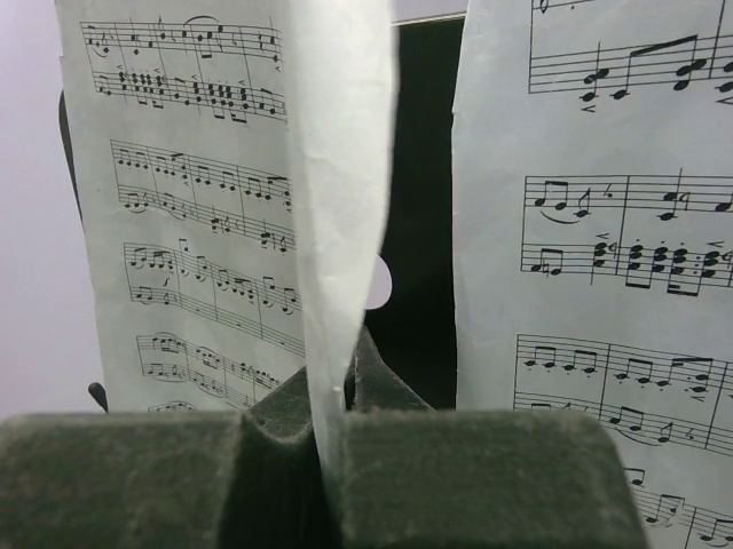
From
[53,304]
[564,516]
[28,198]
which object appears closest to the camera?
[564,516]

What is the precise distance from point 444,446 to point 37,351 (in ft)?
2.261

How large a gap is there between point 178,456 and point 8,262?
0.646 m

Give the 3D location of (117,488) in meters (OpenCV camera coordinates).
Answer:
(-0.017, 0.015, 0.031)

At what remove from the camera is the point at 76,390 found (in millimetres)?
604

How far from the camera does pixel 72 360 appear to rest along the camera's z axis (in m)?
0.597

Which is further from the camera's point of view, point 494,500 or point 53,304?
point 53,304

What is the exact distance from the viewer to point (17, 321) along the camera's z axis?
1.786ft

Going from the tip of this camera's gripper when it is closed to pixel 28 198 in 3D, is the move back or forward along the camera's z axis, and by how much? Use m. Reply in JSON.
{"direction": "forward", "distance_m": 0.375}

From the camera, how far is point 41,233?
543 millimetres

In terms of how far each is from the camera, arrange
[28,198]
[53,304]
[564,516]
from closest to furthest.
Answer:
1. [564,516]
2. [28,198]
3. [53,304]

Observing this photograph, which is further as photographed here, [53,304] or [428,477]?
[53,304]

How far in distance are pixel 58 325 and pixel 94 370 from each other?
8.1 cm

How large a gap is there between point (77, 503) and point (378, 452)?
0.021 m

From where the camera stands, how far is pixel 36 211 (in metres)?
0.533

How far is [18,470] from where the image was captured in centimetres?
3.1

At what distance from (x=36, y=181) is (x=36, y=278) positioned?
0.393 feet

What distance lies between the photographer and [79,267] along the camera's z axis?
0.583 m

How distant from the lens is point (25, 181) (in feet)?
1.699

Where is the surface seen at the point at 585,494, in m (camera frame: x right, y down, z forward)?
(0.015, 0.015, 0.030)

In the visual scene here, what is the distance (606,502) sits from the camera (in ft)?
0.097

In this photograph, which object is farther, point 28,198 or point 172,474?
point 28,198

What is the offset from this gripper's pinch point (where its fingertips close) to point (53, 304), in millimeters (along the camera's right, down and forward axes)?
(-401, 15, 421)

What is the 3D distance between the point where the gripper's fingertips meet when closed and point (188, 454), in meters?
0.117

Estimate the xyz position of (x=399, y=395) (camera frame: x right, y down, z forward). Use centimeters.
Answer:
(0.6, 2.3, 8.7)

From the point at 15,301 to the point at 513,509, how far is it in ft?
2.210

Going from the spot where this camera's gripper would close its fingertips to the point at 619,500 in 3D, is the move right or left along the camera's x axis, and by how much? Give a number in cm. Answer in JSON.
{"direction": "right", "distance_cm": 2.3}
